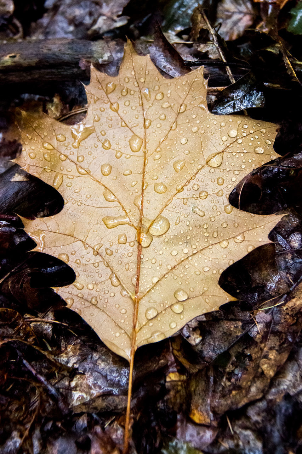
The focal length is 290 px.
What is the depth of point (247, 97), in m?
0.14
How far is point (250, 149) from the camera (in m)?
0.12
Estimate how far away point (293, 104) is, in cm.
14.1
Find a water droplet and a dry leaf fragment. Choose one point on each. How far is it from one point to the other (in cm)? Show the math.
Water droplet: pixel (115, 221), depth ≈ 11.3 cm
Dry leaf fragment: pixel (147, 200), depth ≈ 11.3 cm
Offset in the image plane ≈ 1.5 cm
Depth offset = 11.3 - 11.3 = 0.0 cm
Distance = √(offset in the image plane² + depth offset²) = √(1.5² + 0.0²) = 1.5 cm
